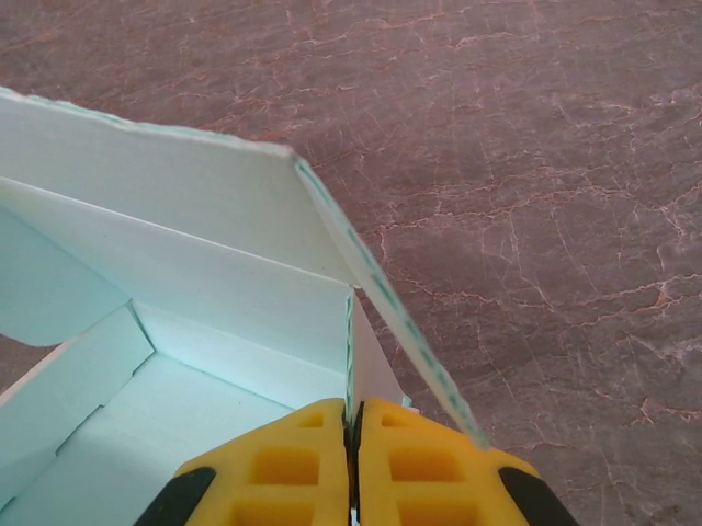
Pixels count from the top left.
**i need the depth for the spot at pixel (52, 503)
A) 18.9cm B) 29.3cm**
A

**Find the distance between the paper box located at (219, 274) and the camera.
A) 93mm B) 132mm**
B

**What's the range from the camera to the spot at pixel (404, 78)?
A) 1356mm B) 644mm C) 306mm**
C

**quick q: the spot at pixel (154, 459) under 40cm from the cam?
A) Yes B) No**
A

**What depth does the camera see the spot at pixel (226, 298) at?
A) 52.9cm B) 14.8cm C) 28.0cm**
B

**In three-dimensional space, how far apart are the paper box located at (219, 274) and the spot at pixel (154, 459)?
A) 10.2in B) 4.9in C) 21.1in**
B

